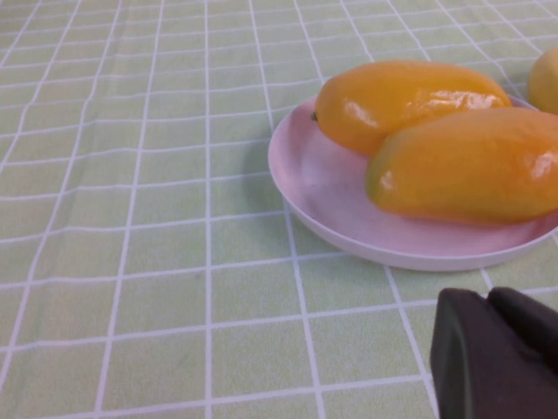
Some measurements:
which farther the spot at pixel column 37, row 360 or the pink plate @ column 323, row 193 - The pink plate @ column 323, row 193
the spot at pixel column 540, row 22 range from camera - 506 millimeters
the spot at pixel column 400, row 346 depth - 251 millimeters
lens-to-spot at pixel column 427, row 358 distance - 246 millimeters
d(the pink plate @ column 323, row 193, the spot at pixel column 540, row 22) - 328 millimeters
